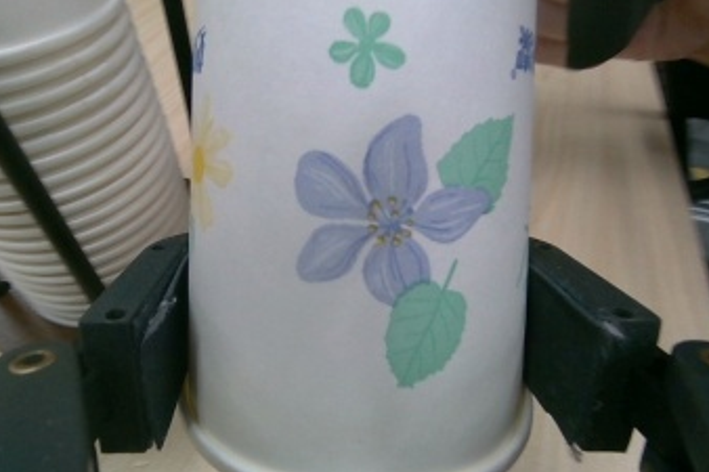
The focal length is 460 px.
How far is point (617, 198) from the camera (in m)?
0.23
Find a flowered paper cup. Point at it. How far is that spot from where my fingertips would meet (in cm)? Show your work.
Where the fingertips would meet: pixel (341, 263), depth: about 11.4 cm
Flowered paper cup: pixel (366, 78), depth: about 5.0 cm
Ahead = object depth - fingertip depth = 5.0 - 11.4 = -6.4 cm
Right of the fingertips: about -0.3 cm
Down from the fingertips: about -2.5 cm
Total distance = sqrt(ahead^2 + right^2 + down^2) = sqrt((-6.4)^2 + (-0.3)^2 + (-2.5)^2) = 6.9 cm
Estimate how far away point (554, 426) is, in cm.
14.8
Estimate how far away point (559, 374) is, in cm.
6.6
